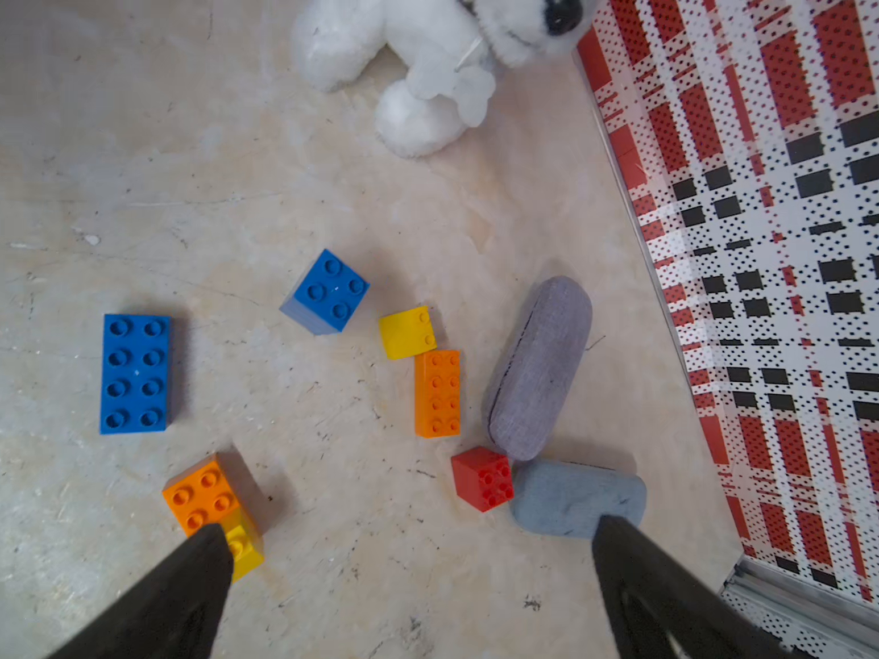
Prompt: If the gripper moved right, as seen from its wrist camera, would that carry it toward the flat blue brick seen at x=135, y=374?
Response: no

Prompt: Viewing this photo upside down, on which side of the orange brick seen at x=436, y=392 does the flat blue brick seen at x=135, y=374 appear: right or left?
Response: right

